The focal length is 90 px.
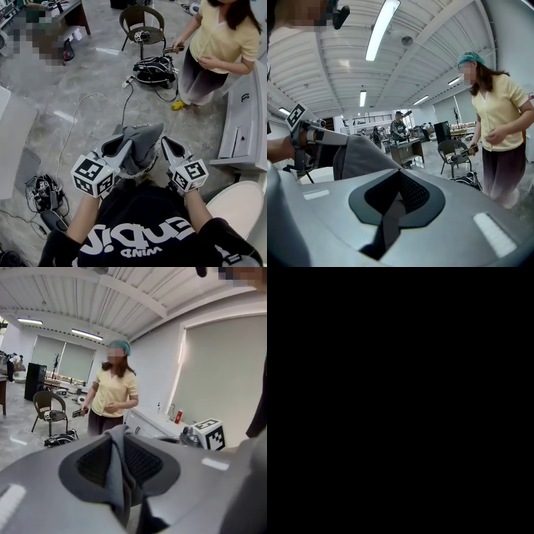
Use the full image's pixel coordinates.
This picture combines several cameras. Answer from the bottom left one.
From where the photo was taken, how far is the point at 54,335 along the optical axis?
255.7 cm

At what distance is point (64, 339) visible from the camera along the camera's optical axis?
111.39 inches

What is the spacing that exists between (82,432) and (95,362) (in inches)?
138.82

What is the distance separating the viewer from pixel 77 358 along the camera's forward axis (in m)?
3.446

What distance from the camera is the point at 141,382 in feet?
7.525

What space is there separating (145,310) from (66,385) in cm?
432.5

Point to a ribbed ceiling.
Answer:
(70, 290)

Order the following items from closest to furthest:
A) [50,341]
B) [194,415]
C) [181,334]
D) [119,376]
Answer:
[119,376] → [194,415] → [181,334] → [50,341]

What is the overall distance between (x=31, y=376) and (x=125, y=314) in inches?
118.62

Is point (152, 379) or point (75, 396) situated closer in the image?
point (152, 379)

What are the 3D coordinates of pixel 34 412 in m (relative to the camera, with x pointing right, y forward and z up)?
(-2.124, 1.286, -0.328)

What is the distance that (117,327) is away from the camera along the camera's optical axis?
245.3cm

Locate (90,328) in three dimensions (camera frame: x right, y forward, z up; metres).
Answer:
(-1.375, 2.341, 2.483)

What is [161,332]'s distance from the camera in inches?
73.21

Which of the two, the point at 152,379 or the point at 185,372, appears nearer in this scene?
the point at 185,372

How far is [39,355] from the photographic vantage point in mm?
2484

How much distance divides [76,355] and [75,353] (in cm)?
13.3

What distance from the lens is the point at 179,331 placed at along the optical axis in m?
1.457
